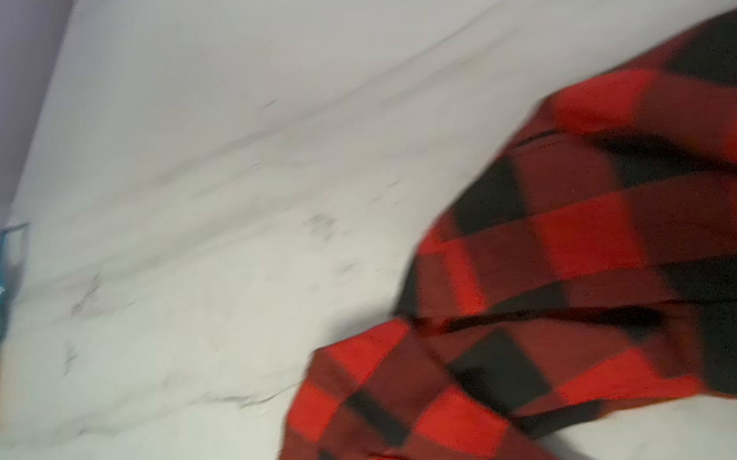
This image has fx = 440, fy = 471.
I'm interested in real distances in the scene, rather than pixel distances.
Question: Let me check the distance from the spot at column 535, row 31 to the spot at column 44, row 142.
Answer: About 19.8 inches.

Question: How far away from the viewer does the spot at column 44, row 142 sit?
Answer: About 19.2 inches.

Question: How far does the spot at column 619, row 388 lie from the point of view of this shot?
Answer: About 8.0 inches.

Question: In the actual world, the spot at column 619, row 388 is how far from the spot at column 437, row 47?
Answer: About 8.8 inches.

